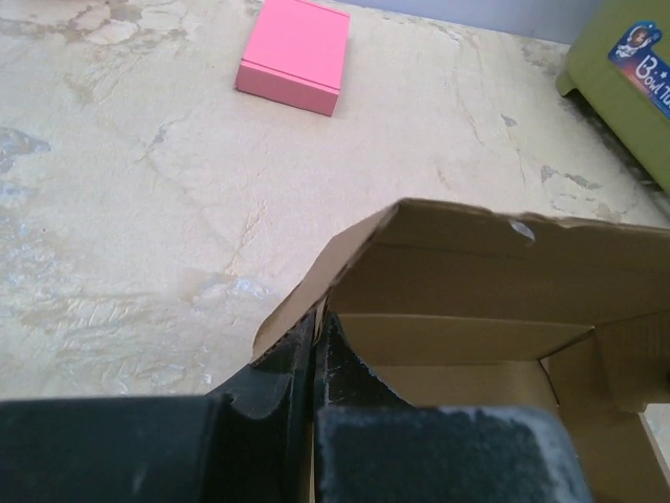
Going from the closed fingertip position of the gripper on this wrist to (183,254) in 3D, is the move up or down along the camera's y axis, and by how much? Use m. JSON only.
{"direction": "up", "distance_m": 0.025}

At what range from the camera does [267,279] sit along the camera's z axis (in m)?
0.251

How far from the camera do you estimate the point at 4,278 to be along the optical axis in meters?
0.210

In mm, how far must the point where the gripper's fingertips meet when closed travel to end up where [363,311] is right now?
33

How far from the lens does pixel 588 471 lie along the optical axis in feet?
0.738

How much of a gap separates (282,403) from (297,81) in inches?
11.80

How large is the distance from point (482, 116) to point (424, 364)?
0.281 m

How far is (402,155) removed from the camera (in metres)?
0.346

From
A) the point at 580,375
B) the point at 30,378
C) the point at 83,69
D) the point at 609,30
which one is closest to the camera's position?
the point at 30,378

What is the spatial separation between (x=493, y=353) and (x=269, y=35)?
11.95 inches

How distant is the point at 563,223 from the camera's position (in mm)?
113

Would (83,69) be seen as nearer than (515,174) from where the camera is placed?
Yes

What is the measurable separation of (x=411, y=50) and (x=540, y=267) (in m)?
0.377

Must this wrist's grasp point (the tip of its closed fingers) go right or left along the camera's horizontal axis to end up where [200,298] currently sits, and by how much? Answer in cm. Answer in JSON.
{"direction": "left", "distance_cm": 7.3}

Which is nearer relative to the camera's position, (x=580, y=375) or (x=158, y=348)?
(x=158, y=348)

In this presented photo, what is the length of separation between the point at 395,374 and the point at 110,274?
17.1cm

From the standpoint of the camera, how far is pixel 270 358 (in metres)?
0.100

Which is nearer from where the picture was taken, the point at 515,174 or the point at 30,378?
the point at 30,378

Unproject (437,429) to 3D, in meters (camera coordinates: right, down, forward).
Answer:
(0.008, 0.014, 0.032)

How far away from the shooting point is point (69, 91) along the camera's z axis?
0.286 meters

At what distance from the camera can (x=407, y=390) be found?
232 mm

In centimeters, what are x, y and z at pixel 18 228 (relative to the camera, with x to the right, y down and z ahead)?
(-18.1, -1.4, 22.6)

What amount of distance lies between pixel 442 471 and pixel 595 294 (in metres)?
0.174

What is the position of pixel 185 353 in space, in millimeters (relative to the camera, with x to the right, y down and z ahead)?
(-82, 52, 215)

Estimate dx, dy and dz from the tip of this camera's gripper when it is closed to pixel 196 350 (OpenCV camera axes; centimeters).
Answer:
(-6.9, 2.7, 6.9)

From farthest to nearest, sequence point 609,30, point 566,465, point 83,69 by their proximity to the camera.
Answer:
point 609,30, point 83,69, point 566,465

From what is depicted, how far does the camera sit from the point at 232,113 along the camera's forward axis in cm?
31.8
